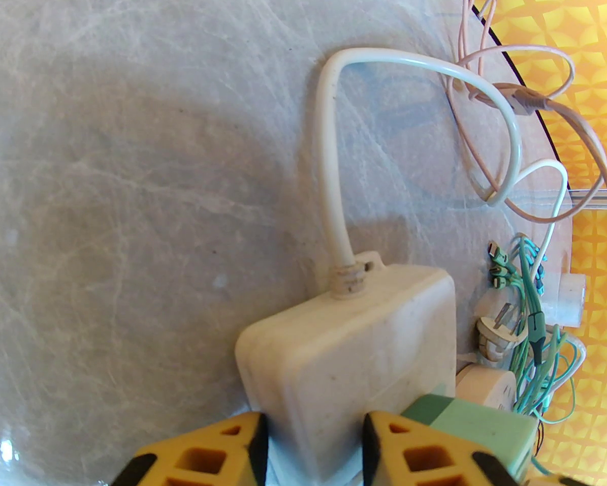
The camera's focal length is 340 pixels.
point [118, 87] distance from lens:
7.4 cm
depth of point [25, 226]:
6.1 cm
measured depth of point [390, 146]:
14.1 cm
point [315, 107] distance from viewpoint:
11.1 cm
